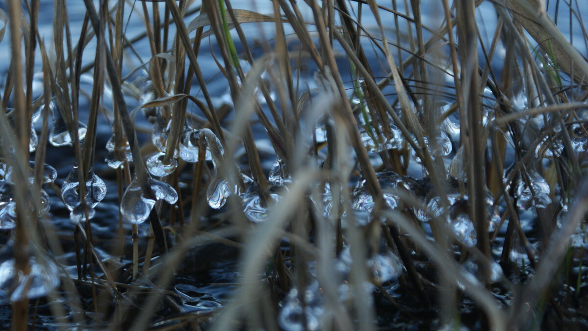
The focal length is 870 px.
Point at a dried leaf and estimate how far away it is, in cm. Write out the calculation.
Pixel: (237, 14)
Edge pixels: (188, 25), (272, 17)
Size in pixels = sqrt((272 - 188)^2 + (25 - 17)^2) = 84 px
True size ≈ 4.7 cm
Depth = focal length * true size / size in pixels = 870 * 4.7 / 84 = 48.7 cm
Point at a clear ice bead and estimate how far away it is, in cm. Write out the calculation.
Pixel: (74, 195)
Edge pixels: (73, 222), (90, 171)
Size in pixels = sqrt((90 - 73)^2 + (222 - 171)^2) = 54 px
True size ≈ 3.2 cm
Depth = focal length * true size / size in pixels = 870 * 3.2 / 54 = 51.6 cm
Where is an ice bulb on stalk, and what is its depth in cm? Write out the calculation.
Pixel: (142, 203)
Edge pixels: (120, 211), (171, 187)
Size in pixels = sqrt((171 - 120)^2 + (211 - 187)^2) = 56 px
True size ≈ 3.2 cm
Depth = focal length * true size / size in pixels = 870 * 3.2 / 56 = 49.7 cm
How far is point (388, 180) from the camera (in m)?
0.51
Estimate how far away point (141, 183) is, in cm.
49.2
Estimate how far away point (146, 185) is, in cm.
49.5
